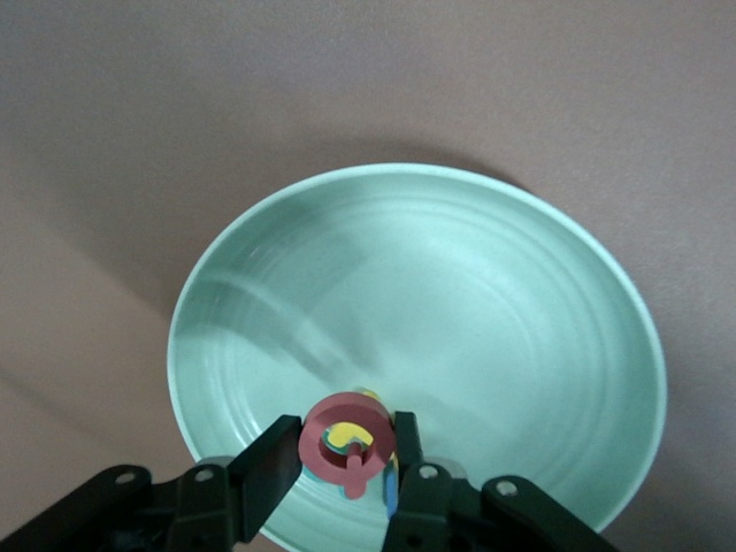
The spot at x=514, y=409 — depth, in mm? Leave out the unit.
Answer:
202
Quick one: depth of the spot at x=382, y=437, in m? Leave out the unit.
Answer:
0.147
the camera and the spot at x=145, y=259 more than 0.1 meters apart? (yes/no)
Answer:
Yes.
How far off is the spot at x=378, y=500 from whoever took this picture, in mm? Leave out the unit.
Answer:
226
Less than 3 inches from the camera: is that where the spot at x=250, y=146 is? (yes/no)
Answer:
No.
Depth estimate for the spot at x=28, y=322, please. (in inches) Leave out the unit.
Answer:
8.9
